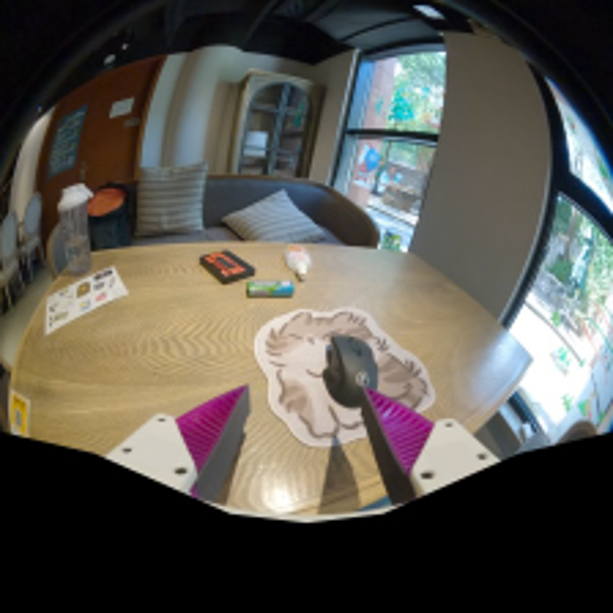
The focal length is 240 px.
please estimate depth for point column 181, row 203
1137 mm
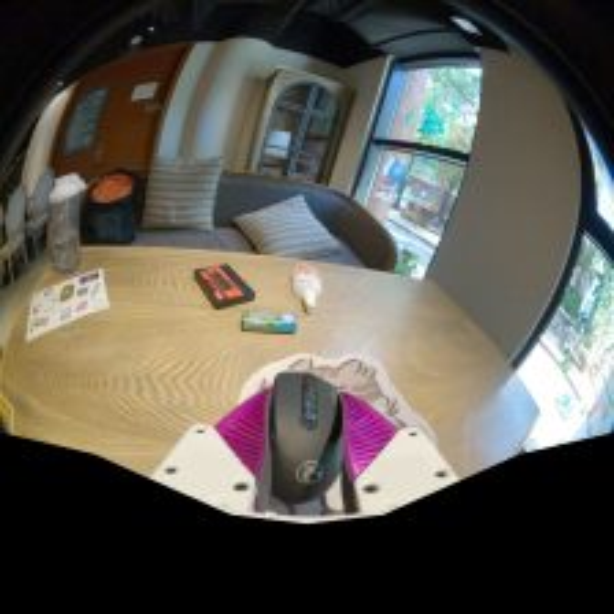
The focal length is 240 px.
please estimate depth for point column 352, row 467
77 mm
